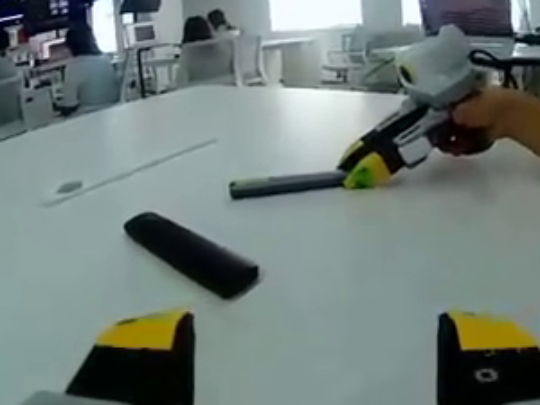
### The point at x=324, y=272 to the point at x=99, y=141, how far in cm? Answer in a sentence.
They're about 58.6 cm apart.

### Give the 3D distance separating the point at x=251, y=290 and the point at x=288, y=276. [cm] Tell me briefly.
~3.0 cm

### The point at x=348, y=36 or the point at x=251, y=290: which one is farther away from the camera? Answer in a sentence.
I think the point at x=348, y=36.

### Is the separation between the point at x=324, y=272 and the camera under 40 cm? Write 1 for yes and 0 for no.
1

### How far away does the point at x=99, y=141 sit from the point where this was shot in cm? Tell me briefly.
Approximately 69.0 cm.

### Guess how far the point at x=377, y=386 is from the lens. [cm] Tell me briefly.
Somewhere near 17.5 cm.

